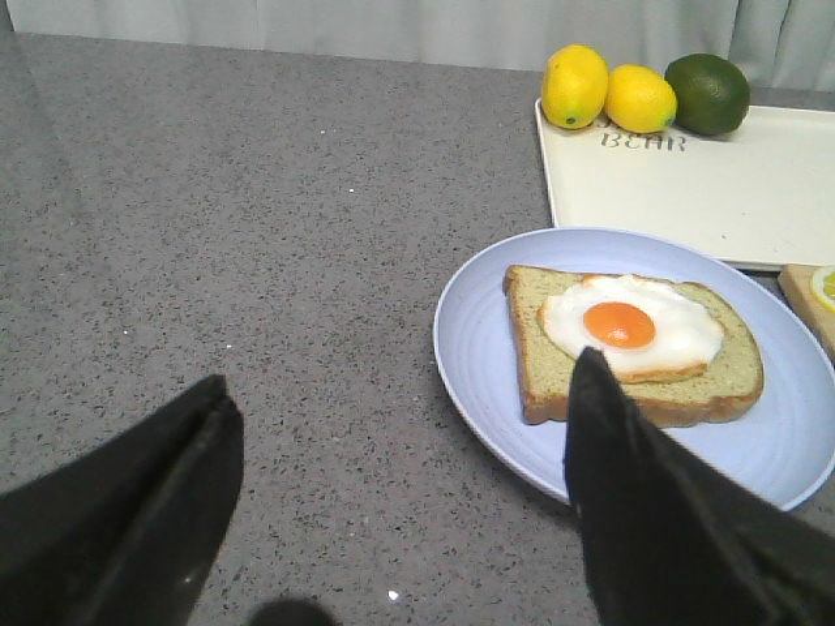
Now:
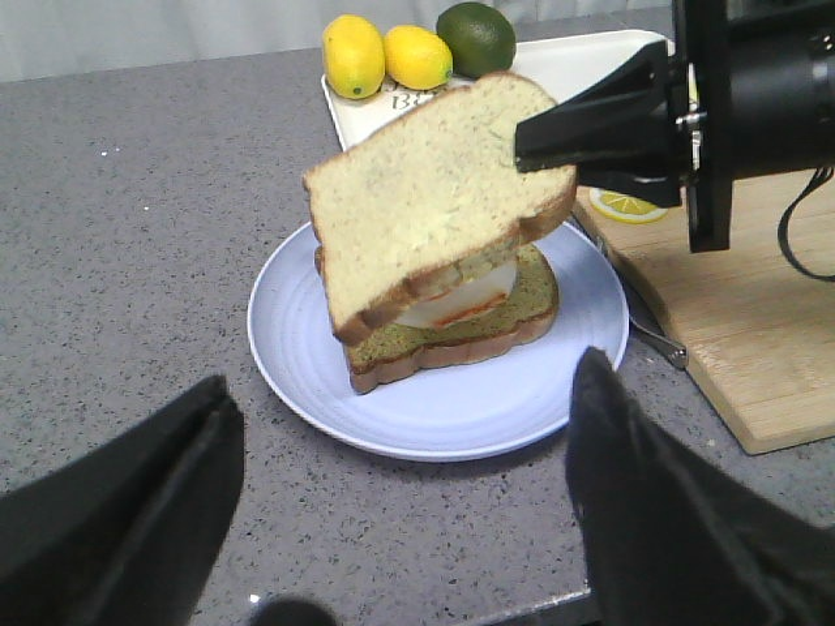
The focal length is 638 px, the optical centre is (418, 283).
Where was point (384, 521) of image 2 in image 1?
[533, 561]
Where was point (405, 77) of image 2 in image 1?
[621, 116]
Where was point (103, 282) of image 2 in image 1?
[303, 249]
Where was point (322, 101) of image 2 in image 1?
[532, 123]
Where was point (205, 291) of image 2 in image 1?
[392, 281]
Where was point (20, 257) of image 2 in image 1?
[236, 208]
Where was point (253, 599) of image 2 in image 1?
[392, 595]
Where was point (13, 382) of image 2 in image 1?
[212, 320]
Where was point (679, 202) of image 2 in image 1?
out of view
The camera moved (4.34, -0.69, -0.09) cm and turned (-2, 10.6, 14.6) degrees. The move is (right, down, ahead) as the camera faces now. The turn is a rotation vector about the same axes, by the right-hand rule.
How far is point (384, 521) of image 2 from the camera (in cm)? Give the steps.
Match in image 1: (533, 561)
Lens distortion: small
Corrected for the turn = (533, 561) rotated by (2, -10.6, -14.6) degrees = (475, 507)
Shift in x = 475 - 384 = 91 px
Pixels from centre = 475 - 418 = 57 px
Depth = (focal length * move right - pixels from centre * move ahead) / shift = (638 * 4.34 - 57 * (-0.09)) / 91 = (2768.92 - (-5.13)) / 91 = 2774.05 / 91 = 30.5 cm
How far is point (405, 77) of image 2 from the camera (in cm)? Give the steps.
Match in image 1: (621, 116)
Lens distortion: small
Corrected for the turn = (621, 116) rotated by (2, -10.6, -14.6) degrees = (450, 68)
Shift in x = 450 - 405 = 45 px
Pixels from centre = 450 - 418 = 32 px
Depth = (focal length * move right - pixels from centre * move ahead) / shift = (638 * 4.34 - 32 * (-0.09)) / 45 = (2768.92 - (-2.88)) / 45 = 2771.8 / 45 = 61.6 cm
